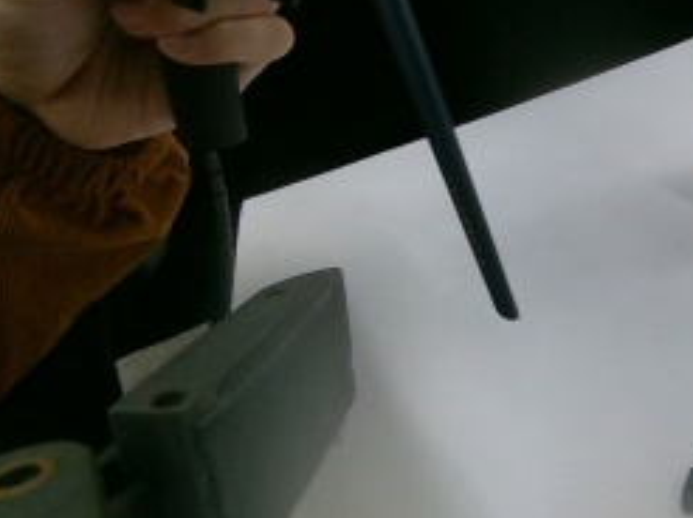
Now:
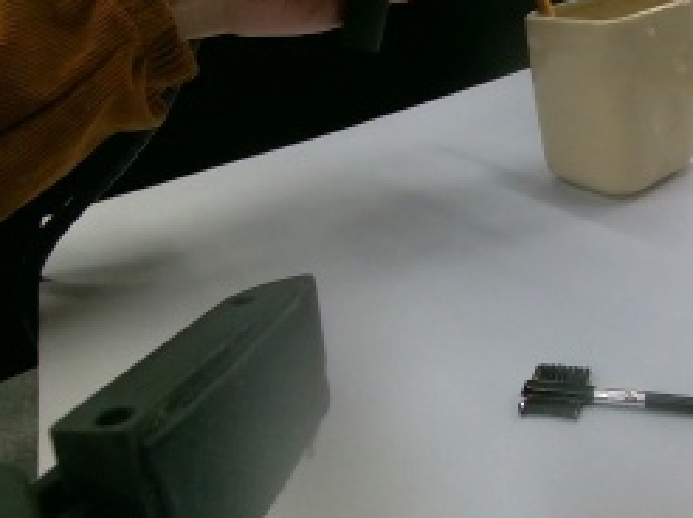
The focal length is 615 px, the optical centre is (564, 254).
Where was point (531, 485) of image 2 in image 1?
out of view
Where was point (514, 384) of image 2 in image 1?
[676, 470]
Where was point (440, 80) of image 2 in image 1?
[610, 46]
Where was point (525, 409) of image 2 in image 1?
[687, 506]
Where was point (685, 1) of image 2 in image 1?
out of view
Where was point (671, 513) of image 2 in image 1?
out of view
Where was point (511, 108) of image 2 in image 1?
[684, 89]
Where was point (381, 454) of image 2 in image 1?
out of view
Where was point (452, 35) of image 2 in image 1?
out of view
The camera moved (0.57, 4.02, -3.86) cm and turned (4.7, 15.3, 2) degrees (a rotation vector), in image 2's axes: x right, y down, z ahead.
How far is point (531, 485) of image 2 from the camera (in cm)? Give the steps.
In image 1: out of view, so can't triangulate
Depth ~ 20.9 cm
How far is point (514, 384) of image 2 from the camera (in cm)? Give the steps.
In image 1: (676, 470)
Lens distortion: small
Without the rotation = (676, 470) rotated by (-4.7, -15.3, -2) degrees = (520, 524)
Disparity in y = 524 - 384 = 140 px
Pixels from centre = 524 - 254 = 270 px
Depth = (focal length * move down - pixels from centre * move ahead) / disparity = (615 * 4.02 - 270 * (-3.86)) / 140 = (2472.3 - (-1042.2)) / 140 = 3514.5 / 140 = 25.1 cm
